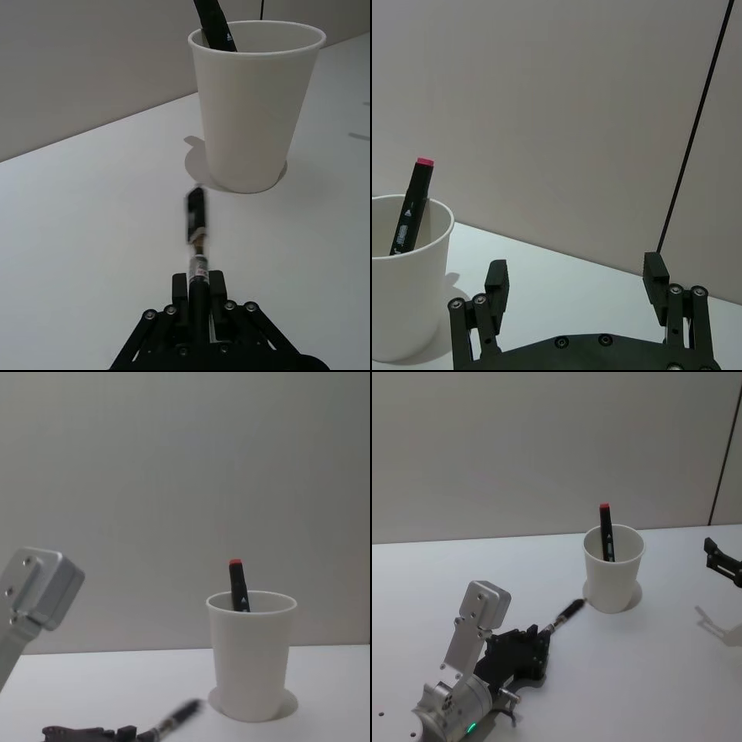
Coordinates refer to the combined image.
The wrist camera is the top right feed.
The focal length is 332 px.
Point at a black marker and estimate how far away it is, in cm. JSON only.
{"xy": [410, 212], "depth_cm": 27.6}
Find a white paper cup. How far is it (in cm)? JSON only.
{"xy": [385, 303], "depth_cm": 24.3}
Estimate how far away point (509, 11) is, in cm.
34.2
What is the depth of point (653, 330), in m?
0.334
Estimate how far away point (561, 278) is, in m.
0.392
